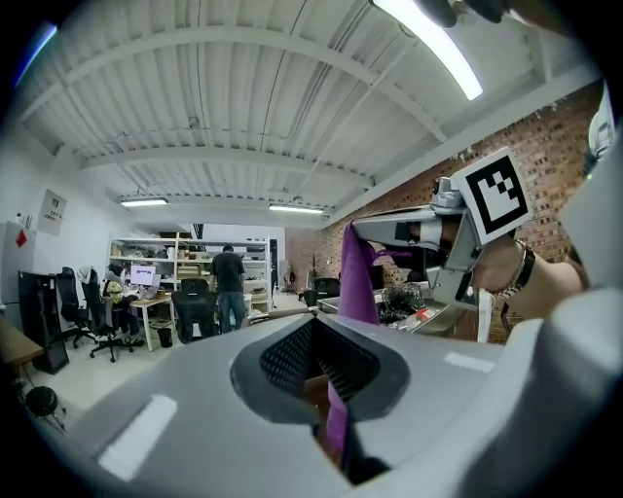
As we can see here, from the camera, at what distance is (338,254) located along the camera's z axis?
3664 mm

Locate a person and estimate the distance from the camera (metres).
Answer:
(231, 283), 1.771 metres

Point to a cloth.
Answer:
[356, 277]

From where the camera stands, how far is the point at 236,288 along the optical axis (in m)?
1.788

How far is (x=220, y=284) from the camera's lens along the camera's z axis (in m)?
1.745

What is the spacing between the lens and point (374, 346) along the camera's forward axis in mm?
60

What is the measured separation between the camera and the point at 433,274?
0.447 feet

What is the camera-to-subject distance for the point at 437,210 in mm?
128

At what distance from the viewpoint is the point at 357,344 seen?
6.3 centimetres
